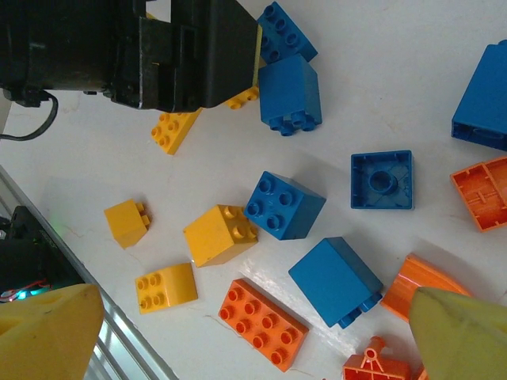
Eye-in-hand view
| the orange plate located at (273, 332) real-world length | 6.1cm |
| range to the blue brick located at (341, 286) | 16.8cm |
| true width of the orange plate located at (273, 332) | 3.3cm |
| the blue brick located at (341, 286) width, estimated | 4.6cm |
